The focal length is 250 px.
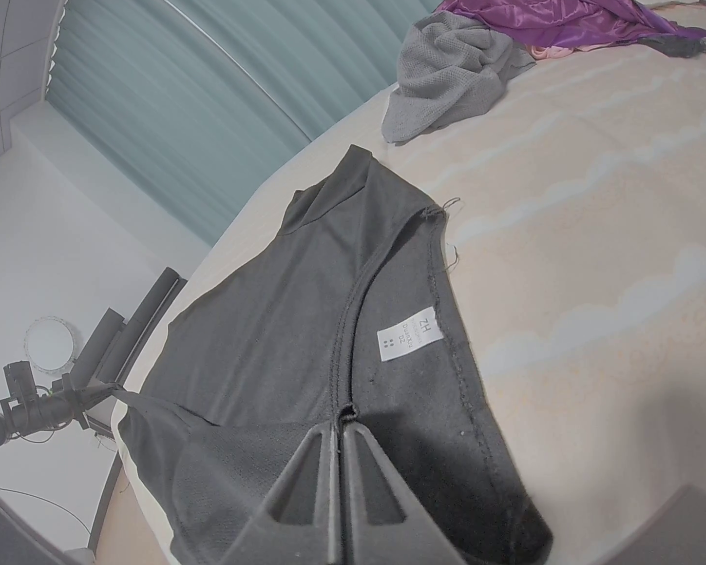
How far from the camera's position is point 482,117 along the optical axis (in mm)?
219

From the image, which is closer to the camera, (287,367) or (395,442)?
(395,442)

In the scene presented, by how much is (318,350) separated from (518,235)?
0.128 m

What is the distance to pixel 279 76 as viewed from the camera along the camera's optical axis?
4.006ft

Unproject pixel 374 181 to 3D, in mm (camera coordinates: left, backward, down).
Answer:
(-21, -230, -95)

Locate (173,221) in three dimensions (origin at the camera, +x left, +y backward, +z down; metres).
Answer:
(1.811, -2.166, -0.649)

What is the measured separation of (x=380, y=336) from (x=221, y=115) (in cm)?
198.5

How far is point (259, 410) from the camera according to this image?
142 millimetres

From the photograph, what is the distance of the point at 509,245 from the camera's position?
117 mm

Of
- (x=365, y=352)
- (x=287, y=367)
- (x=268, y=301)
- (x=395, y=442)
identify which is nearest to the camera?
(x=395, y=442)

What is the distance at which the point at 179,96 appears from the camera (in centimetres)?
131.1

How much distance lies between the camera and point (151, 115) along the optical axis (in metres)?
1.392

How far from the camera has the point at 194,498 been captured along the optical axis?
0.113 metres

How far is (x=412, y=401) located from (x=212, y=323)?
30.5cm

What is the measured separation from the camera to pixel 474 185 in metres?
0.161

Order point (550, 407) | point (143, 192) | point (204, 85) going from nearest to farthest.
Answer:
point (550, 407), point (204, 85), point (143, 192)

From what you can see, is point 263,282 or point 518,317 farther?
point 263,282

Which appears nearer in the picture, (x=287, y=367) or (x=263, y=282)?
(x=287, y=367)

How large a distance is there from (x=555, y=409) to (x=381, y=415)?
68mm

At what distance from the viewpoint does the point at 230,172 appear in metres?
1.782

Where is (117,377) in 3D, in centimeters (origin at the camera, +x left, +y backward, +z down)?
(188.3, -143.2, 74.1)

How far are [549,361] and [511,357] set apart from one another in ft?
0.047

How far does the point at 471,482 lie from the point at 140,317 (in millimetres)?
2500
